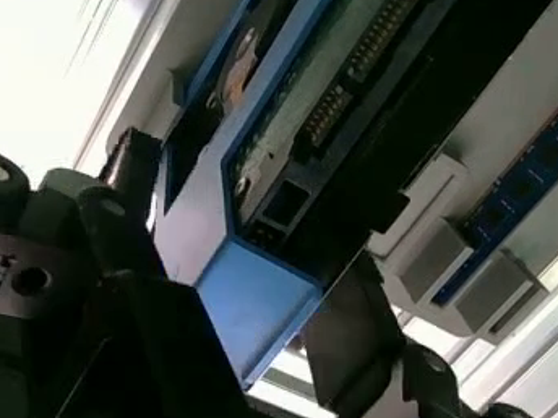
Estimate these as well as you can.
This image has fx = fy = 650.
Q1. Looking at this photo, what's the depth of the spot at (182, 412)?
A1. 7.3 cm

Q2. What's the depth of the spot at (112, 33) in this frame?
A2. 24.8 cm

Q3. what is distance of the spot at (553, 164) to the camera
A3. 27.0 cm

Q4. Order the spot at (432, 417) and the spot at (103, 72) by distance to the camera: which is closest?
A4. the spot at (432, 417)

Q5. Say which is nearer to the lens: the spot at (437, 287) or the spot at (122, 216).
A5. the spot at (122, 216)

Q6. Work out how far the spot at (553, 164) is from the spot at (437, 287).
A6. 6.8 cm

